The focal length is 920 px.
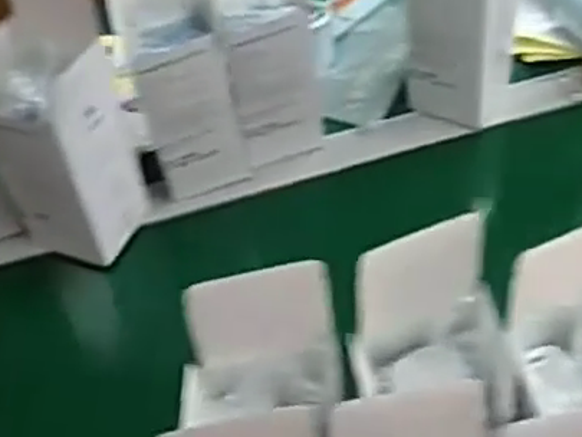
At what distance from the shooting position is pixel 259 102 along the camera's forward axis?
2.541 ft

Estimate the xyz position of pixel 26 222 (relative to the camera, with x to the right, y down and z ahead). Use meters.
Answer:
(-0.219, 0.003, 0.770)

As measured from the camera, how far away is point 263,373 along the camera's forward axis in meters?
0.472

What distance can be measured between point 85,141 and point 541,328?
376 millimetres

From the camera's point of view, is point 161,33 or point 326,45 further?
point 326,45

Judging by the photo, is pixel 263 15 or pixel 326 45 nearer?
pixel 263 15

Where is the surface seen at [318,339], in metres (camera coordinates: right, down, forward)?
(0.014, 0.062, 0.472)

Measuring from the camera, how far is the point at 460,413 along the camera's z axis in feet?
1.414

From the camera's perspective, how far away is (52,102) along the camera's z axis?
2.148 ft

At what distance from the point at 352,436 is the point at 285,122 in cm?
41.4

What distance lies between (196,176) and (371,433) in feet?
1.345

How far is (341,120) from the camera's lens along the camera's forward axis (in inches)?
33.70

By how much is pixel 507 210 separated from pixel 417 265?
1.788 ft

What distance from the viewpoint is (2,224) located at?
77.2 cm

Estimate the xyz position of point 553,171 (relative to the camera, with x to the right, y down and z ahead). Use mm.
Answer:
(286, -51, 985)

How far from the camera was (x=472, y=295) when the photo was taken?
19.38 inches

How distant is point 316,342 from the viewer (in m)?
0.472

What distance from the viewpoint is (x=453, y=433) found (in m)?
0.431

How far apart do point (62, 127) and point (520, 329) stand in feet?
1.206

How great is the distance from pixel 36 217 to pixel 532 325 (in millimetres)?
452
